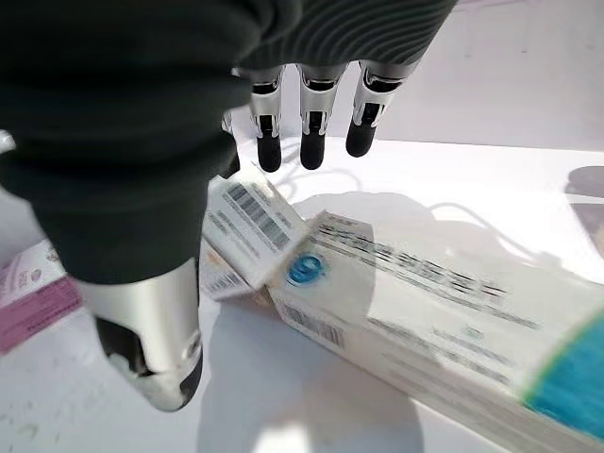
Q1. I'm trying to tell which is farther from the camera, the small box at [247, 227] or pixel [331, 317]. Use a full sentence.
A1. Seen from the camera, of the small box at [247, 227] and pixel [331, 317] the further one is the small box at [247, 227].

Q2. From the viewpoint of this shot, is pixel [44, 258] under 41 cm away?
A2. Yes

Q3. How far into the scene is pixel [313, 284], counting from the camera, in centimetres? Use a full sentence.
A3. Measured from the camera, pixel [313, 284] is 11.7 cm away.

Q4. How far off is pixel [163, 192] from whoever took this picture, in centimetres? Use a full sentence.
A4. The estimated depth of pixel [163, 192] from the camera is 5.3 cm.

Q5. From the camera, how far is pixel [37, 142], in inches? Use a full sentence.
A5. Pixel [37, 142] sits 1.8 in from the camera.

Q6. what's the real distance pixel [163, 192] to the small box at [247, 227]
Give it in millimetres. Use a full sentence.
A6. The distance separating pixel [163, 192] and the small box at [247, 227] is roughly 75 mm.

